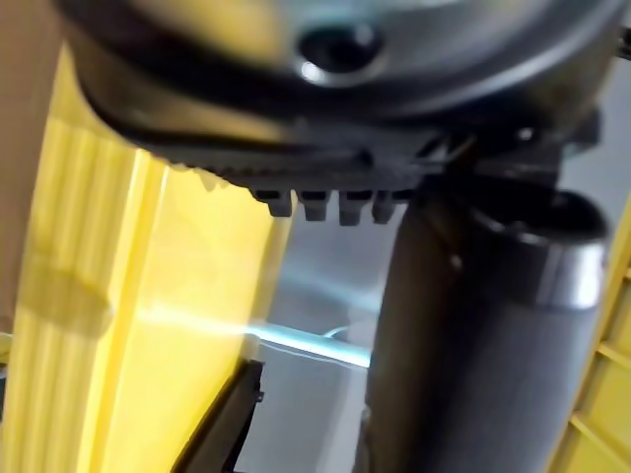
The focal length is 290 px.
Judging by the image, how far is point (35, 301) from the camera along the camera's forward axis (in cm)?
13.4

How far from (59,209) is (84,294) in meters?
0.038

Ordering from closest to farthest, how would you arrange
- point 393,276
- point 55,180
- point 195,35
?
point 195,35, point 393,276, point 55,180

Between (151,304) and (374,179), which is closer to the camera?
(374,179)

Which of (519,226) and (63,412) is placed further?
(63,412)

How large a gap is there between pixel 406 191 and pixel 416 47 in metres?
0.063

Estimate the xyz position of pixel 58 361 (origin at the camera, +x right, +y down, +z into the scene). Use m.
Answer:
(-0.130, 0.052, 0.140)

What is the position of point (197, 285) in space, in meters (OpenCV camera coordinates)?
(-0.096, 0.024, 0.216)

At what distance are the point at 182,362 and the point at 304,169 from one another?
22.2 centimetres

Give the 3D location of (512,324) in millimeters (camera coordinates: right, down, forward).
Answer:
(27, 11, 43)

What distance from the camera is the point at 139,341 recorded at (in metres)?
0.155

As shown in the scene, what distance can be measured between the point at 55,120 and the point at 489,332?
16.5 cm

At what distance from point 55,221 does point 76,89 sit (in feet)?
0.181

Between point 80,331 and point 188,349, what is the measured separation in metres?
0.106

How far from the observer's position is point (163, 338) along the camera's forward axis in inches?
7.18

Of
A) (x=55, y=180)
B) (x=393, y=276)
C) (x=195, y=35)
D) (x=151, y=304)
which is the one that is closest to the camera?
(x=195, y=35)

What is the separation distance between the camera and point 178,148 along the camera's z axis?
55 mm

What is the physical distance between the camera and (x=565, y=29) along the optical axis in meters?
0.038

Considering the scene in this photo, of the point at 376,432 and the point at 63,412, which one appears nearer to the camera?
the point at 376,432

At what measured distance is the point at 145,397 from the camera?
18.2 centimetres

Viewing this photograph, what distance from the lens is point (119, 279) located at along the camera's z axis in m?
0.134

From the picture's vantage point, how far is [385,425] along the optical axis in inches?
2.51

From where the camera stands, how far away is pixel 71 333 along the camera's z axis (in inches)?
5.38
